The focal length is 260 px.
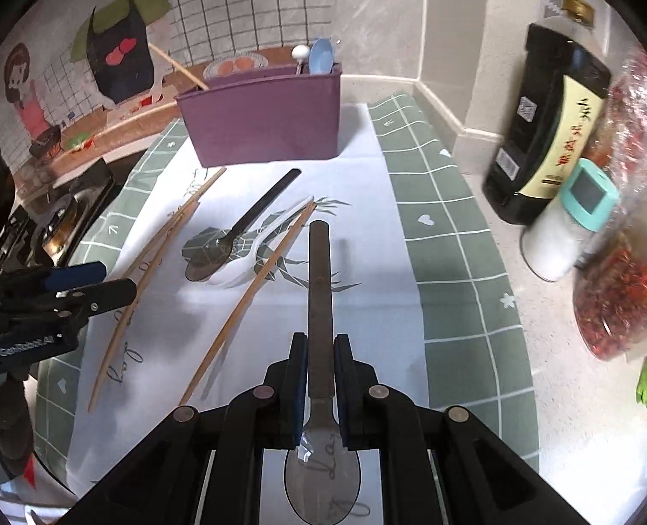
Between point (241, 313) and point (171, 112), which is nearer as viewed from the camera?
point (241, 313)

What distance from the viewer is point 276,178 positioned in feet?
0.904

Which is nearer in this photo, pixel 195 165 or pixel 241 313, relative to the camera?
pixel 241 313

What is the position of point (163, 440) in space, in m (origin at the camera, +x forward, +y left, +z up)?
(0.049, 0.043, -0.048)

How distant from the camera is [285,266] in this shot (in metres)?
0.207

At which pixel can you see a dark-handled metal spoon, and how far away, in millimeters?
(320, 290), 139 millimeters

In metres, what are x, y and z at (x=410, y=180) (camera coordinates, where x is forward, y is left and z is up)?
(0.263, -0.094, 0.089)

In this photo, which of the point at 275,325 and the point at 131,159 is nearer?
the point at 275,325

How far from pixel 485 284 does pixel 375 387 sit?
0.152 meters

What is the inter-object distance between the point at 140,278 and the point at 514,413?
1.077 ft

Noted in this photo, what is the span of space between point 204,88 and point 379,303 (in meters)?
0.329

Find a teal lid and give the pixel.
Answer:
[590,197]

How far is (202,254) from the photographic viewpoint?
220 mm

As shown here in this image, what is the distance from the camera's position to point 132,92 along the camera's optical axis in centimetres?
33.1

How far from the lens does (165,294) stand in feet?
0.637

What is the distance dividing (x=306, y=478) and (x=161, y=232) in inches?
9.96

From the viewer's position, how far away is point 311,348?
4.65 inches

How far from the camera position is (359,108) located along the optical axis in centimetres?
37.9

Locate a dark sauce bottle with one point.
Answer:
(544, 124)

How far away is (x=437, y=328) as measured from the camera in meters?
0.167
